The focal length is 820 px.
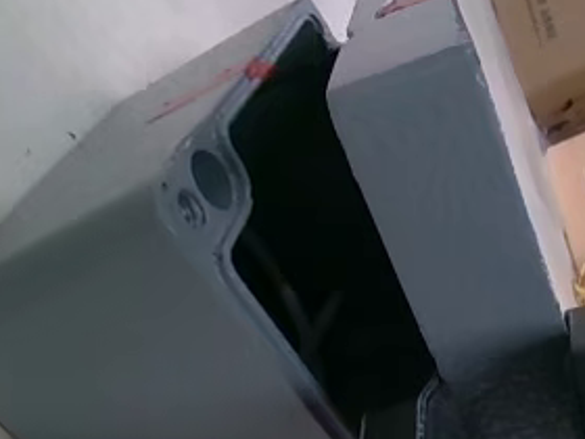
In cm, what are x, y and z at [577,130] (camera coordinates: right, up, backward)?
(20.2, 6.4, -57.4)

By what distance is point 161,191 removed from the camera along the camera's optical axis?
0.298 feet

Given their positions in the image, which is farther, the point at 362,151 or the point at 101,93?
the point at 101,93

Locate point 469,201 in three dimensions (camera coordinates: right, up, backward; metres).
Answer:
(0.018, 0.002, -0.083)

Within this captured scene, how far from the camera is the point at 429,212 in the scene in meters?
0.083

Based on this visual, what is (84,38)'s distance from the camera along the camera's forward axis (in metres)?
0.160

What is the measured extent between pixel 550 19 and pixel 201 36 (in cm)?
39.4

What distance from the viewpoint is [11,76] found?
13.9cm

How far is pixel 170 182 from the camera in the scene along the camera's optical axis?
9.2cm

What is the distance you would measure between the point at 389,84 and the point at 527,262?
0.023 metres

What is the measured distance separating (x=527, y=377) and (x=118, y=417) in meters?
0.050

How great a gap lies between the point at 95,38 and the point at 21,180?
43 millimetres

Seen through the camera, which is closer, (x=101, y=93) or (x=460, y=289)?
(x=460, y=289)

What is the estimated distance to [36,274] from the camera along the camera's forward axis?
0.095 m

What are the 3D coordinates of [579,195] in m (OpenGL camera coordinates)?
(0.182, 0.016, -0.507)

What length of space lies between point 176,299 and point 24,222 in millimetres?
28

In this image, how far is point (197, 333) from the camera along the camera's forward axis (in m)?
0.094

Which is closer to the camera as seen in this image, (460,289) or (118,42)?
(460,289)

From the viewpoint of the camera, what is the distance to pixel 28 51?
0.145 metres

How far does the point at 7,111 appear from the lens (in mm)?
134
